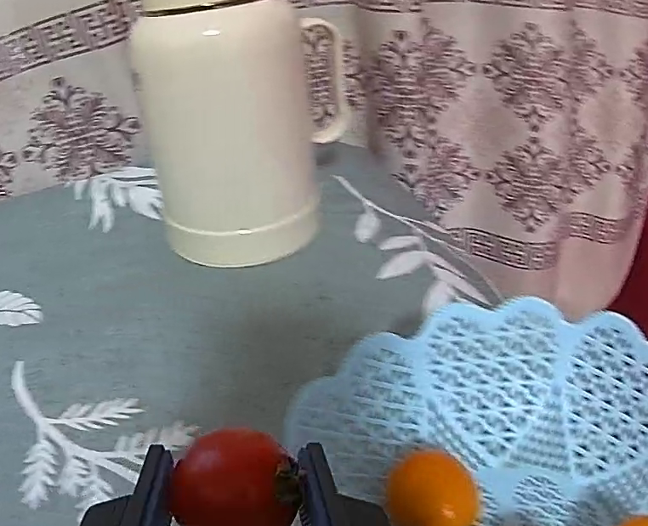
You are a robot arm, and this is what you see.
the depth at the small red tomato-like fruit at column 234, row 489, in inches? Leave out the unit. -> 3.9
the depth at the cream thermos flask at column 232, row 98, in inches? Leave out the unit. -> 12.5
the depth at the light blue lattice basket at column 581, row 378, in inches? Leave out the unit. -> 8.9
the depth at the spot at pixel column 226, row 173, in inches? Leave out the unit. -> 13.5
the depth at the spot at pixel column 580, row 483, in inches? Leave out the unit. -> 8.3
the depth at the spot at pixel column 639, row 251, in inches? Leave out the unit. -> 36.4
